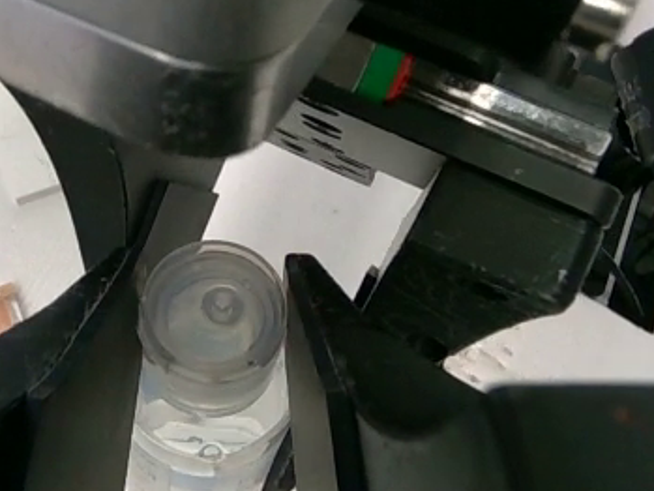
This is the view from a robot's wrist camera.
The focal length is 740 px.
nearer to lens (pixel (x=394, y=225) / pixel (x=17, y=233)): pixel (x=17, y=233)
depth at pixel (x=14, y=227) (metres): 0.406
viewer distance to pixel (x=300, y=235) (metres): 0.460
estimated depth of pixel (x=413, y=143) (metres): 0.098
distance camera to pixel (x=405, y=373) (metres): 0.088
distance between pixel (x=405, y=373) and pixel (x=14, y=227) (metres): 0.372
